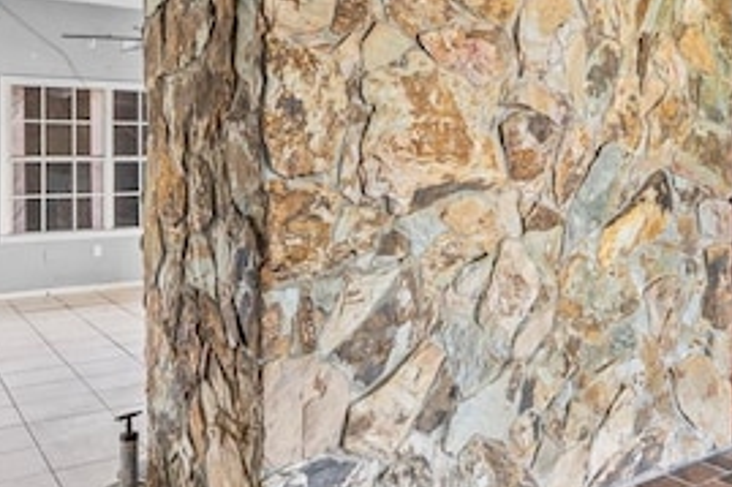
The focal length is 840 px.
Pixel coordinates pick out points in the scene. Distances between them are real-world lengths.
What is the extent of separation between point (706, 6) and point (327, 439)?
225 centimetres

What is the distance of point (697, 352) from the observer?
3323 millimetres

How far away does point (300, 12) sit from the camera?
2.21 m

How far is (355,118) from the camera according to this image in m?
2.34

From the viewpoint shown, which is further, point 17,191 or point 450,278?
point 17,191

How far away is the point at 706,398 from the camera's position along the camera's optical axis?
3.38 metres

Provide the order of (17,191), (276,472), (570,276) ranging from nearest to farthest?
(276,472) → (570,276) → (17,191)

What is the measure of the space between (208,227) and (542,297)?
110 centimetres

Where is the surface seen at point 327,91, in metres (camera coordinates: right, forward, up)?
(-0.09, 2.28, 0.41)

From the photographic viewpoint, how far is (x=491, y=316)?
2681mm

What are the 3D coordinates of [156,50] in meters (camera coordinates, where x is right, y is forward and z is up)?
(-0.69, 2.96, 0.66)

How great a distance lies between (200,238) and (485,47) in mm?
1037

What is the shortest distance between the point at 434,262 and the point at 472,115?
469 mm

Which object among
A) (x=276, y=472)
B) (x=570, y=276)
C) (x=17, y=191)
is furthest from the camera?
(x=17, y=191)

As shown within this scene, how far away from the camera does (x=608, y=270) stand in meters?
2.98

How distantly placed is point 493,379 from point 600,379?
0.52 metres

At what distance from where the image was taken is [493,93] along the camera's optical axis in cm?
261

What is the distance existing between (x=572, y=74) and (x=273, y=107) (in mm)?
1146

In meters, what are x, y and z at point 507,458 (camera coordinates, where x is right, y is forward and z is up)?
(0.47, 2.79, -0.70)

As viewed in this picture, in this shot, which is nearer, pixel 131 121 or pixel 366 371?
pixel 366 371

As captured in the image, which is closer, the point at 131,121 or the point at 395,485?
the point at 395,485

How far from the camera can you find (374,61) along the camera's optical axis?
2365 millimetres

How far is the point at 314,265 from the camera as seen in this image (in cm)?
231
